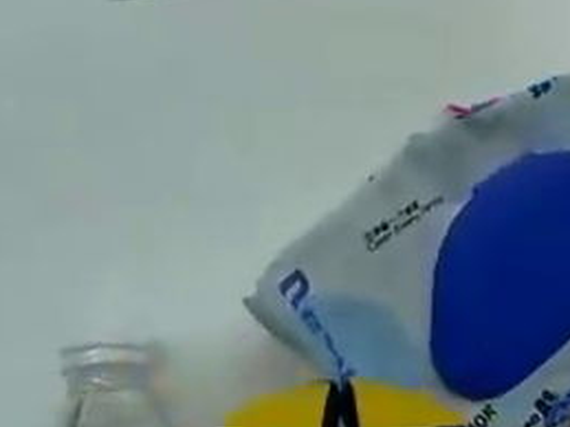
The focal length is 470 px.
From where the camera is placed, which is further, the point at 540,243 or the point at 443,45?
the point at 443,45

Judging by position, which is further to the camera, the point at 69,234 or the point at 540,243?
the point at 69,234

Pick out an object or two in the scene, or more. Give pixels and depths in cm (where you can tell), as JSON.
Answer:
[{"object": "flat plastic package", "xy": [507, 258], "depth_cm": 14.7}, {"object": "clear glass jar", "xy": [108, 417]}]

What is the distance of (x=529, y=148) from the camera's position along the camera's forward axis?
0.497 ft

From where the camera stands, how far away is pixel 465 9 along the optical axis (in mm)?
307

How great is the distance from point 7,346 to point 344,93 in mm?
209

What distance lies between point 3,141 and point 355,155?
181 millimetres

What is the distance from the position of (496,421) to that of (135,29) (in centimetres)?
26.8

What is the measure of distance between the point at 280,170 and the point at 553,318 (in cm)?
13.7

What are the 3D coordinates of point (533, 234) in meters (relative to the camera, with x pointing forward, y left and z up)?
(0.149, -0.088, -0.009)

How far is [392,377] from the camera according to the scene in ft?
0.449

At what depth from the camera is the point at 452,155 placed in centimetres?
14.6

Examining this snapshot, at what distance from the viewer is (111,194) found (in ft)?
0.655

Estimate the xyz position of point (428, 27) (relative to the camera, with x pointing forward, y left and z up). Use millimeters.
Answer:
(288, -96, 127)

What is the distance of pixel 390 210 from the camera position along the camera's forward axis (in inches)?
5.43

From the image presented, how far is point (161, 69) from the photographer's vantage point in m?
0.236

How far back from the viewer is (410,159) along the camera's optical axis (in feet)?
0.474

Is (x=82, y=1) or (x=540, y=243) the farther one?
(x=82, y=1)
